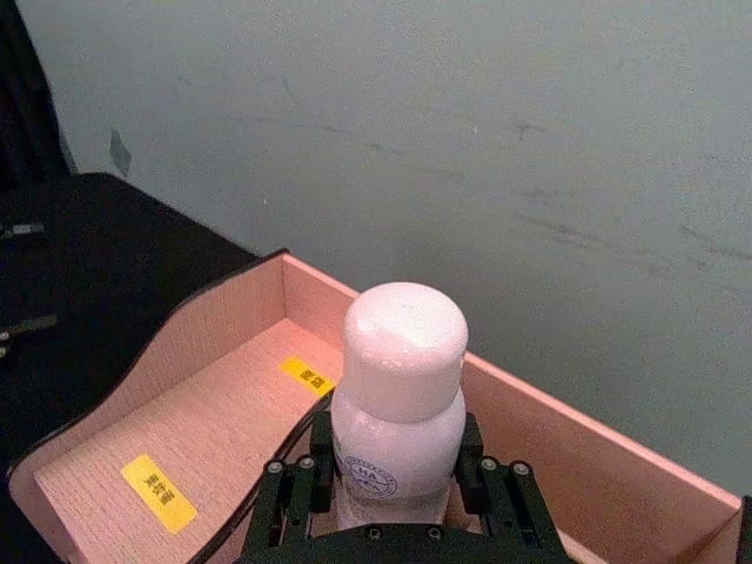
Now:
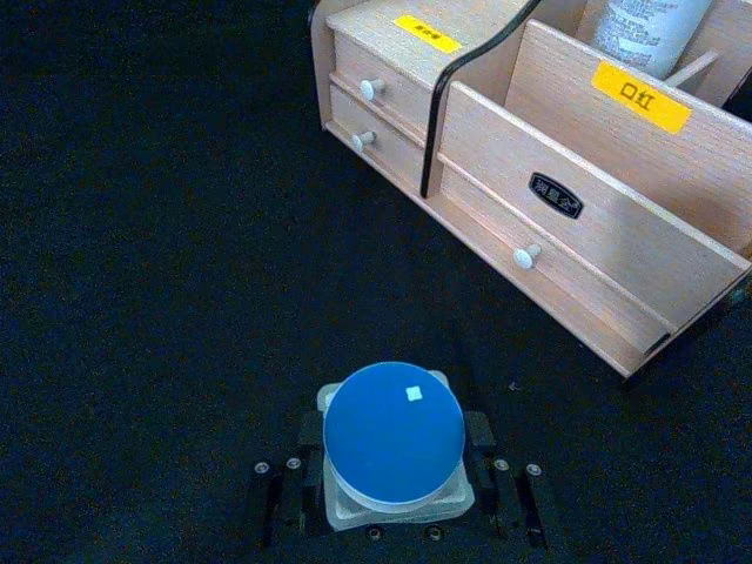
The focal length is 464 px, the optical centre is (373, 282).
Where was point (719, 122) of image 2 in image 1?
out of view
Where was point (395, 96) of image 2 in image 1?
out of view
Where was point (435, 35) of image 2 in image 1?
[167, 495]
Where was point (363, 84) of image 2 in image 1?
out of view
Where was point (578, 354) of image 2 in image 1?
out of view
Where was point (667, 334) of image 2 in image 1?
out of view
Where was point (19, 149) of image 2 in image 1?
out of view
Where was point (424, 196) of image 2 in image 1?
out of view
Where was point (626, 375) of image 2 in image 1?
out of view
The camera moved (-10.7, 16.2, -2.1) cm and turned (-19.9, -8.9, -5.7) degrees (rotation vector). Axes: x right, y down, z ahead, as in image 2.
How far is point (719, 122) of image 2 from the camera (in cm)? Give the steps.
Match in image 1: out of view, so can't triangulate
Estimated depth ≈ 20.3 cm
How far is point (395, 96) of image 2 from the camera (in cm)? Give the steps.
Match in image 1: out of view, so can't triangulate
Estimated depth ≈ 28.3 cm
